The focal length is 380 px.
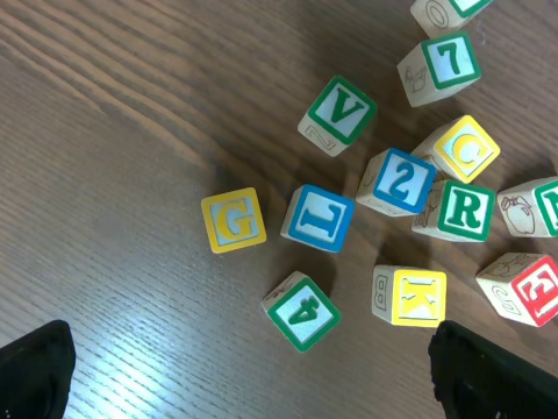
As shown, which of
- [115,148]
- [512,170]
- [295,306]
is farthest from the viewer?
[512,170]

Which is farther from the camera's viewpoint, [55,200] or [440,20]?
[440,20]

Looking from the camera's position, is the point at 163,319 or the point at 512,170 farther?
the point at 512,170

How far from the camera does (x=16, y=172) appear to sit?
0.214 metres

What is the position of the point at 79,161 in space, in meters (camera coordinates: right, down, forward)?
(-0.121, -0.029, 0.219)

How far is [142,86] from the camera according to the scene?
0.746 ft

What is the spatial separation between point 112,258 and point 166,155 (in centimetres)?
7.0

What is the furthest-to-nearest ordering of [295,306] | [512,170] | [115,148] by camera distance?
[512,170] → [115,148] → [295,306]

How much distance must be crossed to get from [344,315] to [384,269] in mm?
39

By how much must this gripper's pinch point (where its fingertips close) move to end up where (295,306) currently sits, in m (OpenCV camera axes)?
(0.017, 0.018, 0.107)

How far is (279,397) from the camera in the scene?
0.227m

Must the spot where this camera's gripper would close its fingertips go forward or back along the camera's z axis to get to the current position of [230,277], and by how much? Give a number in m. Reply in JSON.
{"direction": "forward", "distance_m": 0.133}

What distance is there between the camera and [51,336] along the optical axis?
0.084 m

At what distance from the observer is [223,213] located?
199 mm

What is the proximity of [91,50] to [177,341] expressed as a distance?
18.6 centimetres

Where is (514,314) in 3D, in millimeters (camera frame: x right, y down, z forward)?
(138, 62, 233)

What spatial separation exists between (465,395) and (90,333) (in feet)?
0.668

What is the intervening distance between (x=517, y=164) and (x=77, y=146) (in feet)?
0.921

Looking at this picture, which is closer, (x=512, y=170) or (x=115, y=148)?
(x=115, y=148)

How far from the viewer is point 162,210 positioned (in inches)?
8.83

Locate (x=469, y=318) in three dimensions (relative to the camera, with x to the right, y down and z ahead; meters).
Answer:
(0.119, 0.068, 0.246)

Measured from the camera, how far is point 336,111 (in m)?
0.211

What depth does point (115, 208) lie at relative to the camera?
22.0 cm

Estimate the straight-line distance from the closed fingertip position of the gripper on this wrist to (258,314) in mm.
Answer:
137

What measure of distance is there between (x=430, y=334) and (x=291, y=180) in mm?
129

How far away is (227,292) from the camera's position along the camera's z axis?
227 millimetres

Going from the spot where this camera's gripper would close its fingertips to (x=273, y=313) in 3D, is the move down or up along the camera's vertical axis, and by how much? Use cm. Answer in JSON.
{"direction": "down", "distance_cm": 2.1}
